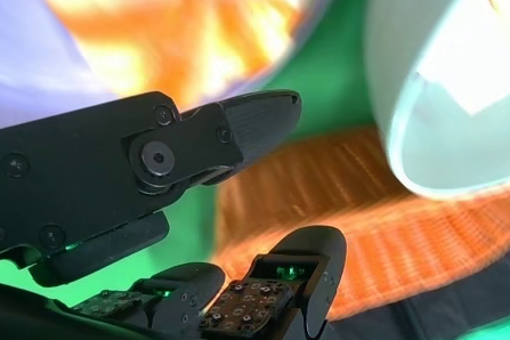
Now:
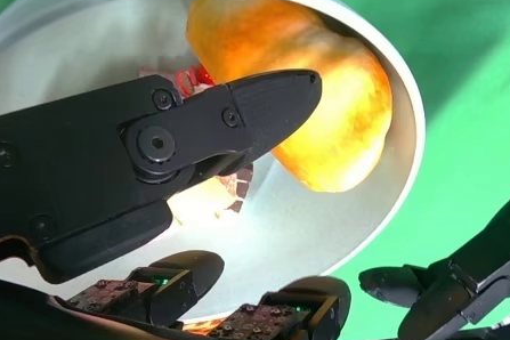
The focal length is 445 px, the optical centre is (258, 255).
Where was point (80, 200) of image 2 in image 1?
on the gripper
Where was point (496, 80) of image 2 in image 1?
out of view
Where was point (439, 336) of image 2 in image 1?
out of view
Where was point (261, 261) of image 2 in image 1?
out of view
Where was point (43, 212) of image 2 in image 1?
on the gripper
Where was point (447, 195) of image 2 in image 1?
out of view
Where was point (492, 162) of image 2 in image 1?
out of view
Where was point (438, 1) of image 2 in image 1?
out of view
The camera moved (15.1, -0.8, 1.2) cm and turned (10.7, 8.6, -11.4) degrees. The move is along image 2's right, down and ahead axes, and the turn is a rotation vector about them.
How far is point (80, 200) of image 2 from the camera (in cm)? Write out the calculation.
In image 1: it moves with the camera, so can't triangulate
Depth by eye ≈ 7.5 cm
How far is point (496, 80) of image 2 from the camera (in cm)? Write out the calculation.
In image 1: out of view, so can't triangulate
Depth by eye ≈ 29.5 cm
